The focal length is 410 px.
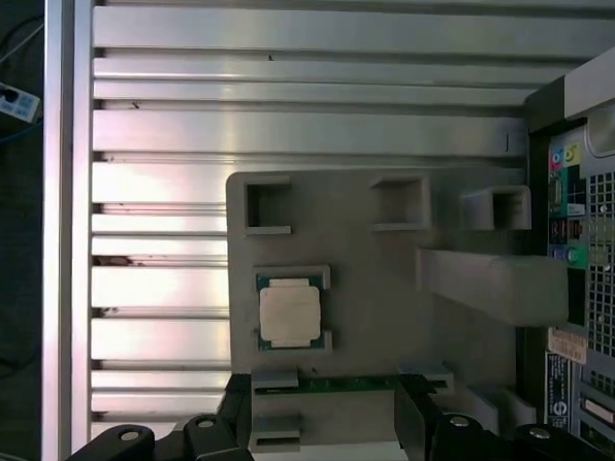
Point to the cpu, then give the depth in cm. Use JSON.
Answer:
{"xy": [289, 314], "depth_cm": 29.0}

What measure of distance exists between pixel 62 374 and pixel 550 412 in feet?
1.20

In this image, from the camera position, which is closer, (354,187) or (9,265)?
(354,187)

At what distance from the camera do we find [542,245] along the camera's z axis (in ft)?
1.00

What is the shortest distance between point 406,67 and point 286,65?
0.09 m

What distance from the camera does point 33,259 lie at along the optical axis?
42.62 inches

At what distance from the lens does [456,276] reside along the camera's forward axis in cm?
23.5

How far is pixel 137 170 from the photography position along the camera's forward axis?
1.006 feet

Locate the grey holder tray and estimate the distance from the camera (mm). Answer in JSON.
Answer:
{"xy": [382, 318], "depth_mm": 309}

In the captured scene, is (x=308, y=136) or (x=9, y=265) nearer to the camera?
(x=308, y=136)

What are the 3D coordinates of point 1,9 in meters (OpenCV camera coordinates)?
(-0.831, -0.600, 1.083)

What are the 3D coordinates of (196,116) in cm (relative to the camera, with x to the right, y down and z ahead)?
(-8.4, -8.7, 30.9)

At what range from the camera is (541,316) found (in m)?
0.17

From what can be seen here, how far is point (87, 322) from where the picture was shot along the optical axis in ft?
1.00

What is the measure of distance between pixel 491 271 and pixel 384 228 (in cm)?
9.9

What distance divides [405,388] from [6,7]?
56.40 inches

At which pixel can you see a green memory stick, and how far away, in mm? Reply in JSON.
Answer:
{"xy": [325, 384], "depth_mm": 298}

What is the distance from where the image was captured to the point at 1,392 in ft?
3.56

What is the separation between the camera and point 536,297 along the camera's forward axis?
0.17 meters

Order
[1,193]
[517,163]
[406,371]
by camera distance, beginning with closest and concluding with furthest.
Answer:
1. [406,371]
2. [517,163]
3. [1,193]
